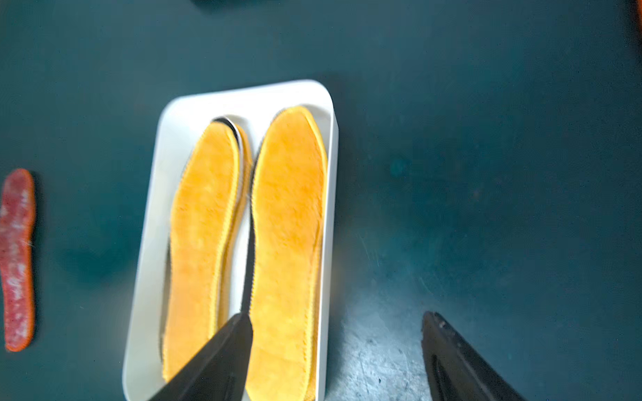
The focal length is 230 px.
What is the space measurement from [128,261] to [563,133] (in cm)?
47.0

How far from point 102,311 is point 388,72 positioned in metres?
0.430

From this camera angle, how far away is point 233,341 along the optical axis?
0.272 feet

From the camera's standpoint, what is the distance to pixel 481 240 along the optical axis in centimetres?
19.0

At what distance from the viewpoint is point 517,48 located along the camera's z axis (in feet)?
0.669

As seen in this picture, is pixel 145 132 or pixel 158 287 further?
pixel 145 132

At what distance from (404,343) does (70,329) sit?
41.4cm

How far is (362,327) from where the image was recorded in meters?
0.207

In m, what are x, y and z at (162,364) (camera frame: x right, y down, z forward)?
(-0.161, 0.155, 0.243)

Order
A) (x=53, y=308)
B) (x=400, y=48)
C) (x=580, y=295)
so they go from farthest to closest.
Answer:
(x=53, y=308) → (x=400, y=48) → (x=580, y=295)

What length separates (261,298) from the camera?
0.691 feet

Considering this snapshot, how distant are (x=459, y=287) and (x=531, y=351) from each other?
2.36 inches

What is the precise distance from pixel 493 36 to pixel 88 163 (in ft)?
1.750

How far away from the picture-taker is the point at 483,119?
0.203m

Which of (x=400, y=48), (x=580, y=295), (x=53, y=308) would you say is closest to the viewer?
(x=580, y=295)

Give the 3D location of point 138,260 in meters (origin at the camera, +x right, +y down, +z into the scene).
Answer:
(-0.226, 0.070, 0.297)

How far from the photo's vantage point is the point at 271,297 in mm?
208

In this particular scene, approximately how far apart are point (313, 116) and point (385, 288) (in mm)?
164

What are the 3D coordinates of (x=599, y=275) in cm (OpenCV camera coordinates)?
(20.1, 5.1, 16.4)

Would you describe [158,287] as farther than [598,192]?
Yes

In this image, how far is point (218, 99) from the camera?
0.257m

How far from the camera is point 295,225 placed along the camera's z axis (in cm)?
20.8

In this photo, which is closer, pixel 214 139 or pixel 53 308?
pixel 214 139
